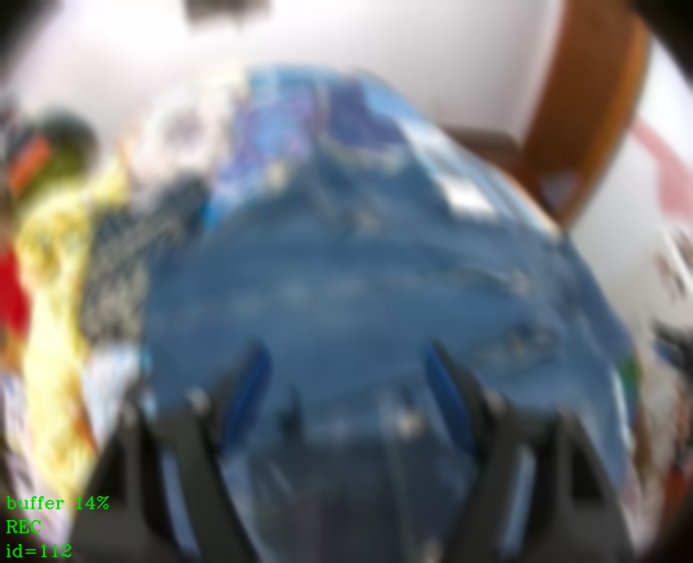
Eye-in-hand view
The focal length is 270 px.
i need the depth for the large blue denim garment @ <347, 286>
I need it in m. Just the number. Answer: 0.245
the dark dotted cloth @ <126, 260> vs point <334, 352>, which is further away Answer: dark dotted cloth @ <126, 260>
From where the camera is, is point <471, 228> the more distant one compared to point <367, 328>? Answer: Yes.
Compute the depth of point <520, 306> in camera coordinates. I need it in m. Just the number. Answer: 0.226
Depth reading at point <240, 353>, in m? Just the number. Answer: 0.200
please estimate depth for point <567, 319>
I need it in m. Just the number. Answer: 0.237
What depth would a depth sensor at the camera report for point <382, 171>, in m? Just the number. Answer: 0.326
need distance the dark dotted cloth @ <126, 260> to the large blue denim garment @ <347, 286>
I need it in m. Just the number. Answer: 0.303
